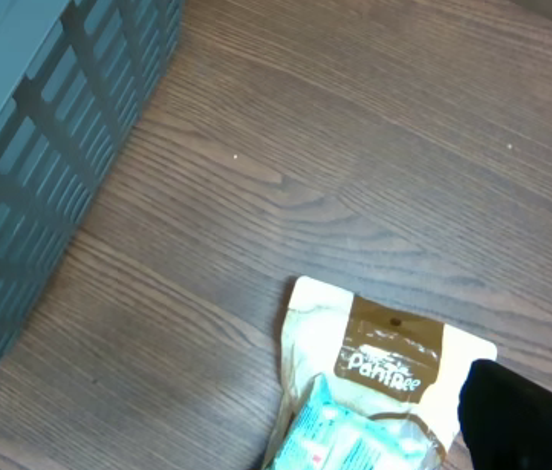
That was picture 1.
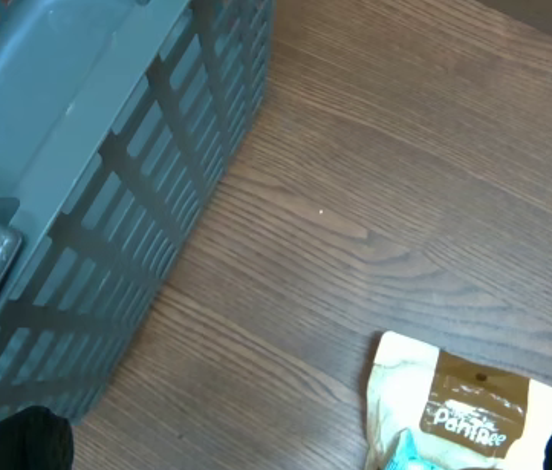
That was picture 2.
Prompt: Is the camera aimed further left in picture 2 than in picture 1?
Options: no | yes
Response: yes

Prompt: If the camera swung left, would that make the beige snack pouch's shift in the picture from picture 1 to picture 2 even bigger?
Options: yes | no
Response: yes

